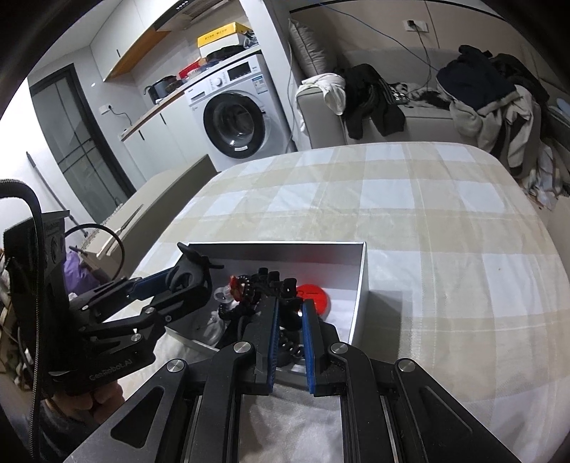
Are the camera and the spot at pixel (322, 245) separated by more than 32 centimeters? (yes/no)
no
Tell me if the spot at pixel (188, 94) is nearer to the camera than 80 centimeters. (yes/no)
no
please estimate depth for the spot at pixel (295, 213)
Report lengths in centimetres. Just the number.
31.5
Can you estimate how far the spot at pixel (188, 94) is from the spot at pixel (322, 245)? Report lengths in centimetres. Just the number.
158.0
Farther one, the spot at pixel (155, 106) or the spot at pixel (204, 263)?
spot at pixel (155, 106)
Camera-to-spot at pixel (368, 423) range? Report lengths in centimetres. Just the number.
4.2
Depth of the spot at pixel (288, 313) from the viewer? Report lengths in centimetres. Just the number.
12.1
